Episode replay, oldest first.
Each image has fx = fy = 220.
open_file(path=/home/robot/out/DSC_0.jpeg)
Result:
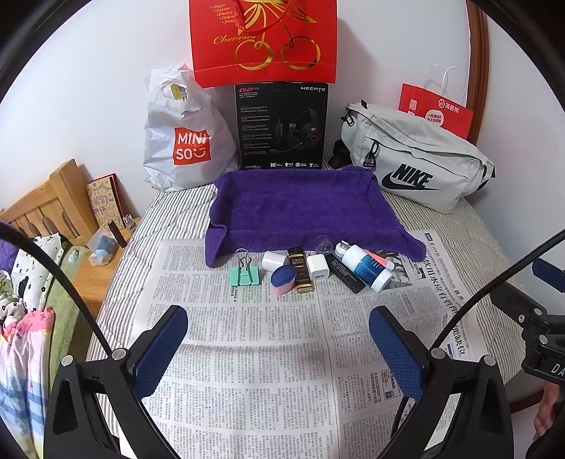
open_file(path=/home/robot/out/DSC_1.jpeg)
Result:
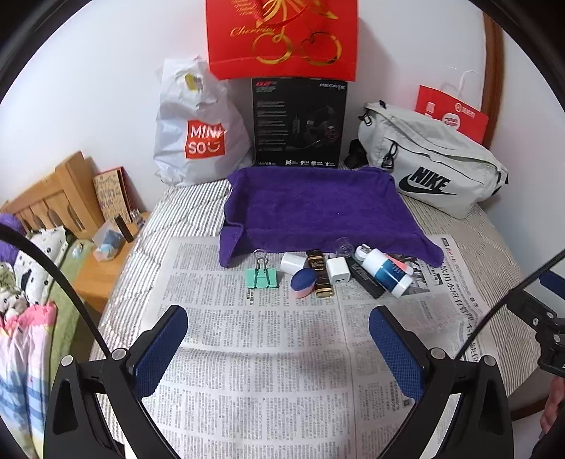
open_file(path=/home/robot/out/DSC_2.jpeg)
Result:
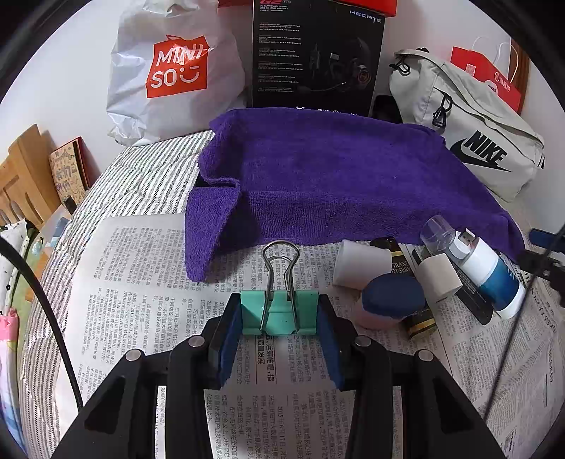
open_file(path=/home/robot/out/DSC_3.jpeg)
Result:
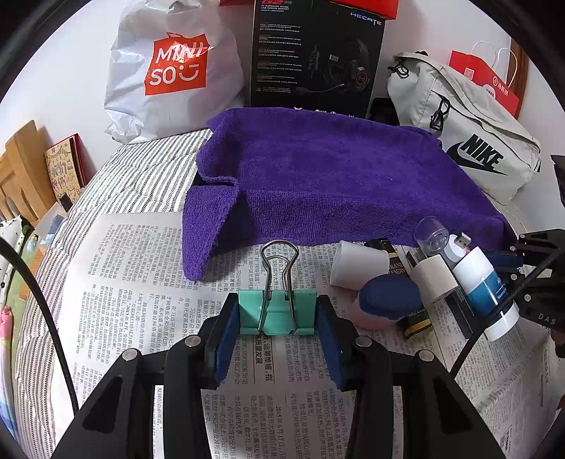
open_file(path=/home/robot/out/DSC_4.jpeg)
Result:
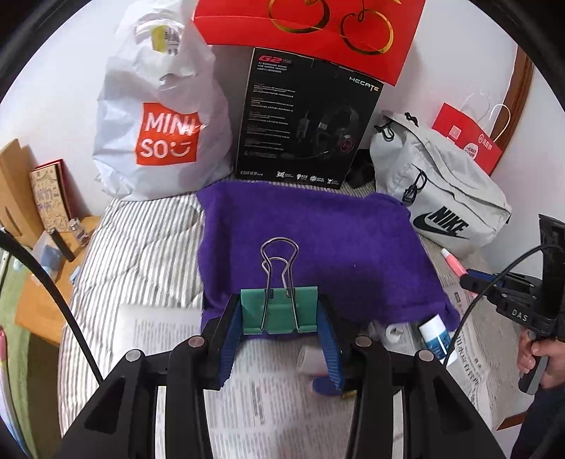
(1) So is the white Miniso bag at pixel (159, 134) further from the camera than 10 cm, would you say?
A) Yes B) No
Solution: A
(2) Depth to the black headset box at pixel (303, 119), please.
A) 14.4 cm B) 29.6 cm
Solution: B
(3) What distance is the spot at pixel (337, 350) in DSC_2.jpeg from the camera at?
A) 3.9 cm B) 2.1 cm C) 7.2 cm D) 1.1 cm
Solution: C
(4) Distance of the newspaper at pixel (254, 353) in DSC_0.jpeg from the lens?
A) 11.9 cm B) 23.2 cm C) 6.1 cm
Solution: B
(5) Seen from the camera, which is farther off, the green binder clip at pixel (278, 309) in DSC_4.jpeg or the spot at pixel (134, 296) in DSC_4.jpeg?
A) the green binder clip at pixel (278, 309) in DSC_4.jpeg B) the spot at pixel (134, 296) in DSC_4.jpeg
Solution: B
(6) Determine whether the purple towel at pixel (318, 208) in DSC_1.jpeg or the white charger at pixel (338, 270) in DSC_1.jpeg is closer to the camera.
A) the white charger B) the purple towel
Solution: A
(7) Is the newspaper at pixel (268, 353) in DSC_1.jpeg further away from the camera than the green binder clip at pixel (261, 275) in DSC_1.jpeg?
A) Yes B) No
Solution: B
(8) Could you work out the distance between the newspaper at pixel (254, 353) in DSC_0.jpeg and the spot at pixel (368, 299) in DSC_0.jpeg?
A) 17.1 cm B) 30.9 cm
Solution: A
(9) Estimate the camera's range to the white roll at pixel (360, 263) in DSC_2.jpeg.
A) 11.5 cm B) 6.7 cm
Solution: A
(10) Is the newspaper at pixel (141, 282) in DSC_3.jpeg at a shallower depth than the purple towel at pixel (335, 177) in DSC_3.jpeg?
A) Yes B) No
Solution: A
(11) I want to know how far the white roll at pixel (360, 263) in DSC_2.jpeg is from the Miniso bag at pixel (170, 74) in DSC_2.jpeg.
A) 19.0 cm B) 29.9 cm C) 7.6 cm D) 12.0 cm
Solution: B
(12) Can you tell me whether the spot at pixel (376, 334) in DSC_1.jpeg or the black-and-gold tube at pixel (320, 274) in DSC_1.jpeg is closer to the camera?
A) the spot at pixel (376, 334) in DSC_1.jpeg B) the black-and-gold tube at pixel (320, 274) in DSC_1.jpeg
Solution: A
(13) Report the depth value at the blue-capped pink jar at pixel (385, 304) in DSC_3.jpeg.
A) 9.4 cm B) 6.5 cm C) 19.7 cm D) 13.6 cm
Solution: A
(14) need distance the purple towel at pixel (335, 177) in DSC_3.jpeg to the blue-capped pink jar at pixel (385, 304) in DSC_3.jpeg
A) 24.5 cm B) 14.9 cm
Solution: B
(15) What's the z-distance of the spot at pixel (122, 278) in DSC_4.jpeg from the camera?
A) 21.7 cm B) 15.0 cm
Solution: A
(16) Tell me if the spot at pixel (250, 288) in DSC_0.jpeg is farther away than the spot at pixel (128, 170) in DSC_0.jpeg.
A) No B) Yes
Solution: A
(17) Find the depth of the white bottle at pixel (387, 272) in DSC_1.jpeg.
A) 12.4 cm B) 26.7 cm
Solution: B
